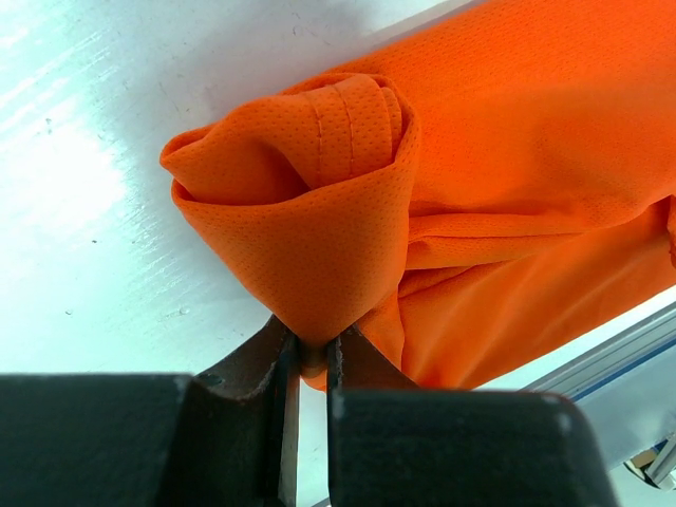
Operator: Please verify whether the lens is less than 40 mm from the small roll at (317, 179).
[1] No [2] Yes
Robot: [1] No
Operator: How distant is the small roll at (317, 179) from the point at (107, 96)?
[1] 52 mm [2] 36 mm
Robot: [1] 52 mm
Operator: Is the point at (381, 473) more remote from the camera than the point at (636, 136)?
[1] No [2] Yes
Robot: [1] No
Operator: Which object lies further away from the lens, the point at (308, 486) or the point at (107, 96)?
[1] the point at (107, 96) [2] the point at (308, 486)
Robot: [2] the point at (308, 486)
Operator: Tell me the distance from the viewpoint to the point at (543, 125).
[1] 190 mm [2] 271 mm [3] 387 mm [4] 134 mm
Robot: [4] 134 mm
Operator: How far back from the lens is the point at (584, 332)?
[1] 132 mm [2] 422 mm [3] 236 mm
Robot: [3] 236 mm
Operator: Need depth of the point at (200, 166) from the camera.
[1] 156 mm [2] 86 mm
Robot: [2] 86 mm
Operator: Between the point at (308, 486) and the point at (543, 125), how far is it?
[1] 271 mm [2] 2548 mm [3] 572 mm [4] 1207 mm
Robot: [1] 271 mm
